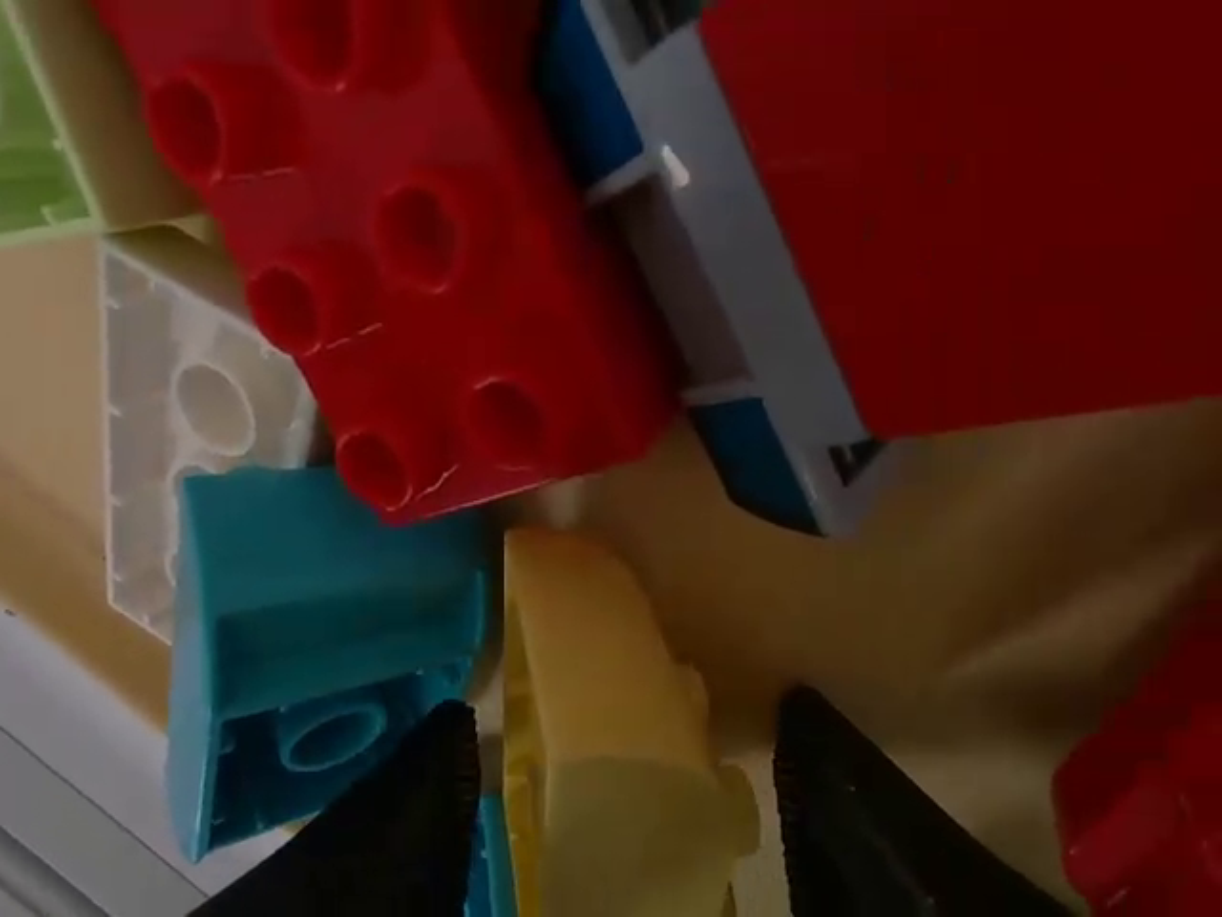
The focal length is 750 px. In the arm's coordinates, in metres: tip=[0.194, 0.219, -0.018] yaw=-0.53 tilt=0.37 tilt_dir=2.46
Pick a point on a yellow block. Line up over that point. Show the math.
Yellow block: at (621, 767)
Where the gripper would land: (631, 736)
Gap right in the image ~ 0.006 m
Gap up in the image ~ 0.015 m (measured in the arm's xy plane; from this camera angle, the point appears below the landing spot)
Image right, in the arm's axes = (cos(yaw), sin(yaw)) = (cos(-0.53), sin(-0.53)) = (0.863, -0.506)
Image up, in the arm's axes = (-sin(yaw), cos(yaw)) = (0.506, 0.863)
Move = gap right * image right + gap up * image up = 0.006 * (0.863, -0.506) + 0.015 * (0.506, 0.863) = (0.013, 0.010) m
Target = tip + move = (0.194, 0.219) + (0.013, 0.010) = (0.207, 0.229) m
Length of the move = sqrt(0.013**2 + 0.010**2) = 0.016 m
Lined up already (within 0.02 m)? 0.016 < 0.02, so yes
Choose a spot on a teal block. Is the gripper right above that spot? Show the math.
Teal block: at (327, 633)
Where the gripper would land: (631, 736)
Gap right in the image ~ -0.031 m
Gap up in the image ~ 0.019 m
Image right, in the arm's axes = (cos(yaw), sin(yaw)) = (cos(-0.53), sin(-0.53)) = (0.863, -0.506)
Image up, in the arm's axes = (-sin(yaw), cos(yaw)) = (0.506, 0.863)
Move = gap right * image right + gap up * image up = -0.031 * (0.863, -0.506) + 0.019 * (0.506, 0.863) = (-0.017, 0.032) m
Target = tip + move = (0.194, 0.219) + (-0.017, 0.032) = (0.177, 0.251) m
Length of the move = sqrt((-0.017)**2 + 0.032**2) = 0.036 m
Lined up (within 0.02 m)? 0.036 >= 0.02, so no
